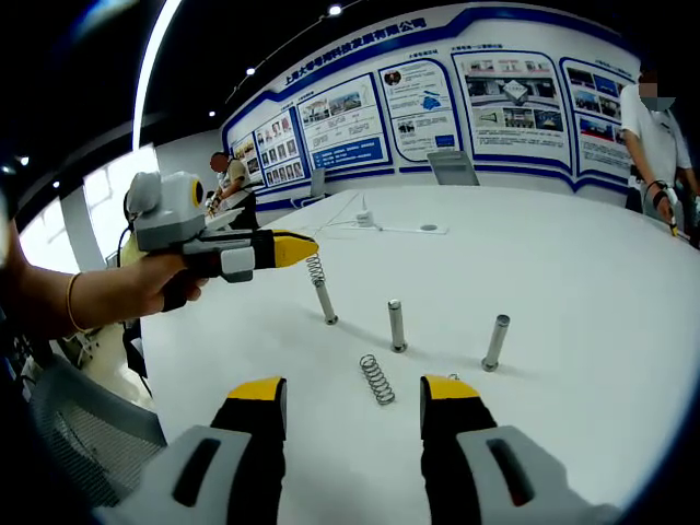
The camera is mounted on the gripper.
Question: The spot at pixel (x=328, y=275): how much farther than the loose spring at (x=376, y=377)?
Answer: 20.5cm

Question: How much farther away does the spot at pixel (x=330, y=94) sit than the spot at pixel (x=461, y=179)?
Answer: 73.5cm

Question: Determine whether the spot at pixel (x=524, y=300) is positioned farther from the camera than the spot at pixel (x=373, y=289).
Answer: No

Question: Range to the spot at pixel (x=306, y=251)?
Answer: 21.8cm

